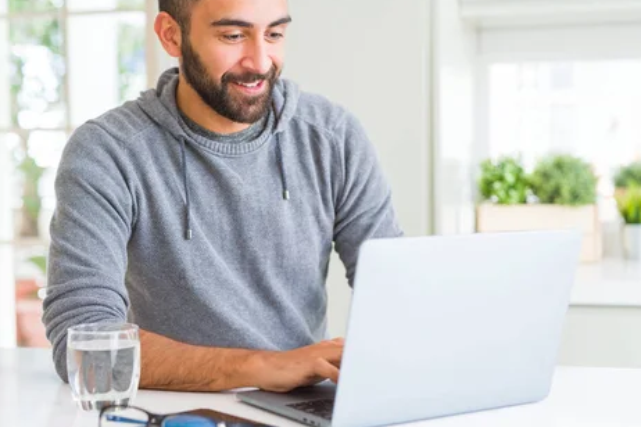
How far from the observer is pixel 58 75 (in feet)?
12.4

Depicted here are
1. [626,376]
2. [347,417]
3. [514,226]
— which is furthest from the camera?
[514,226]

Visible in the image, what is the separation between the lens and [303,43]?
2.99m

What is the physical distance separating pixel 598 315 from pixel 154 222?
1.40 meters

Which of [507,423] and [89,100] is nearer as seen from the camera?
[507,423]

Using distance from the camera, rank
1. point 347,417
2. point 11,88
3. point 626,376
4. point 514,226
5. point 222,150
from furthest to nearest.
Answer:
point 11,88 > point 514,226 > point 222,150 > point 626,376 > point 347,417

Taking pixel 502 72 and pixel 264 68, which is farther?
pixel 502 72

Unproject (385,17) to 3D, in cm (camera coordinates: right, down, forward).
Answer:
(18, -54, 292)

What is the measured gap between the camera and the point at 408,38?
2.91 m

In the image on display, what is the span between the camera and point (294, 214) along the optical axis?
1975mm

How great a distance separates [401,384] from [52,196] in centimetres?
277

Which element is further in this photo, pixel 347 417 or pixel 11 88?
pixel 11 88

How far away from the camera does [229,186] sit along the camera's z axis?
1.93 meters

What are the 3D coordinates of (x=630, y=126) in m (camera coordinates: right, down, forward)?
(1.02, -0.29, 3.51)

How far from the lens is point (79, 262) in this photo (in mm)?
1666

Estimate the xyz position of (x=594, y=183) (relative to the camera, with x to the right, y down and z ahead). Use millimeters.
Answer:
(838, -91, 3254)

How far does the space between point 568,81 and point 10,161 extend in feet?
6.45

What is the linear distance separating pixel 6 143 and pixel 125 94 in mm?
467

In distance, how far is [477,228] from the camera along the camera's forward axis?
3332 mm

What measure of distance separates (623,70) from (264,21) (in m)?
2.00

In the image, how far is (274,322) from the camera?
195 cm

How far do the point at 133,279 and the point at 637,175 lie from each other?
2.00 m

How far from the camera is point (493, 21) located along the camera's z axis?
342 centimetres
